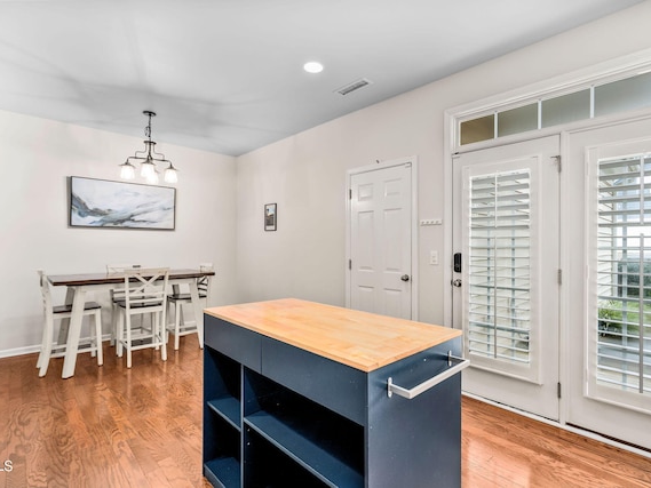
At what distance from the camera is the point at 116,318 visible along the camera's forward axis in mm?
4127

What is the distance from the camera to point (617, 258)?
6.71ft

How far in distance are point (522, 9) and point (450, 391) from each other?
7.30 feet

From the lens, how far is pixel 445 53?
2.57m

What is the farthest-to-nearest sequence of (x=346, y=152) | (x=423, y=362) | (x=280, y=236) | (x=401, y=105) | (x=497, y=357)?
1. (x=280, y=236)
2. (x=346, y=152)
3. (x=401, y=105)
4. (x=497, y=357)
5. (x=423, y=362)

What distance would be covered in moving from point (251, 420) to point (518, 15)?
2737mm

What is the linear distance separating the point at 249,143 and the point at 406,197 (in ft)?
8.74

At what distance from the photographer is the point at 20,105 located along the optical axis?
372 cm

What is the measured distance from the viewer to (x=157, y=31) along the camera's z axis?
94.0 inches

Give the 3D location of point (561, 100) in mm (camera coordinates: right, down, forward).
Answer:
(1615, -987, 2334)

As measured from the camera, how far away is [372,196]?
3580 mm

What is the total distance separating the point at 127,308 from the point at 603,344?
157 inches

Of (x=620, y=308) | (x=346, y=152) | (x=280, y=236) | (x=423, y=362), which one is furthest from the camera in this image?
(x=280, y=236)

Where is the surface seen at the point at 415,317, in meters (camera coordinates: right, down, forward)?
(0.82, 0.67, 3.16)

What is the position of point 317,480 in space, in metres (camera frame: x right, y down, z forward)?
(-0.04, 1.14, 1.69)

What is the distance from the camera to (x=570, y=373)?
2.25 meters

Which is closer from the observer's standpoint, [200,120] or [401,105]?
[401,105]

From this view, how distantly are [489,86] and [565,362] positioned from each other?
209 centimetres

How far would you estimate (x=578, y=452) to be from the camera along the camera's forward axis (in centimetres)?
200

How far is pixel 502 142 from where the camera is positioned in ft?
8.47

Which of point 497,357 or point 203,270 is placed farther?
point 203,270

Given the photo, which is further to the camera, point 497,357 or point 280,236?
point 280,236

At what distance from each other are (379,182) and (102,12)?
95.9 inches
